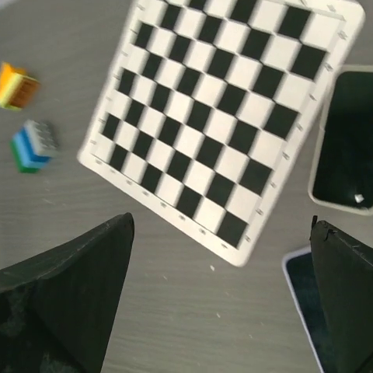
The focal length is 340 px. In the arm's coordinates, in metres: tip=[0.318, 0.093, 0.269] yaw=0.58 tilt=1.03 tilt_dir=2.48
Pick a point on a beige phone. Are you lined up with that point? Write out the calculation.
Beige phone: at (357, 138)
Going straight down, the gripper lands at: (332, 216)
Gap right in the image ≈ 0.030 m
Gap up in the image ≈ 0.083 m
Image right, in the arm's axes = (cos(yaw), sin(yaw)) = (cos(0.58), sin(0.58)) = (0.836, 0.548)
Image up, in the arm's axes = (-sin(yaw), cos(yaw)) = (-0.548, 0.836)
Move = gap right * image right + gap up * image up = 0.030 * (0.836, 0.548) + 0.083 * (-0.548, 0.836) = (-0.020, 0.086) m
New position = tip + move = (0.318, 0.093) + (-0.020, 0.086) = (0.298, 0.179) m
Distance to move = sqrt((-0.020)^2 + 0.086^2) = 0.088 m
Lined up (within 0.02 m)? 0.088 >= 0.02, so no
